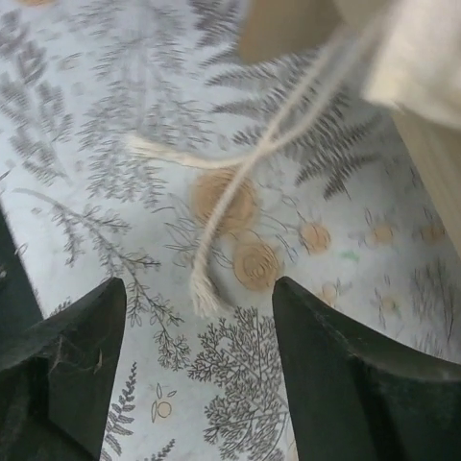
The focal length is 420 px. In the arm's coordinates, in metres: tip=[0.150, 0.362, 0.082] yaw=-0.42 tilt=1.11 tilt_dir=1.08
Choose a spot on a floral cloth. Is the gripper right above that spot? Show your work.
Floral cloth: at (79, 72)
Spot straight below the gripper: (178, 301)
Error right in the image: about -0.061 m
Error up in the image: about 0.132 m
Image right, in the arm's axes = (cos(yaw), sin(yaw)) = (cos(-0.42), sin(-0.42)) = (0.913, -0.408)
Image up, in the arm's axes = (-sin(yaw), cos(yaw)) = (0.408, 0.913)
Move = error right * image right + error up * image up = -0.061 * (0.913, -0.408) + 0.132 * (0.408, 0.913) = (-0.002, 0.145) m
Target = tip + move = (0.150, 0.362) + (-0.002, 0.145) = (0.148, 0.507) m
Distance to move = sqrt((-0.002)^2 + 0.145^2) = 0.145 m
Lined up (within 0.02 m)? 0.145 >= 0.02, so no
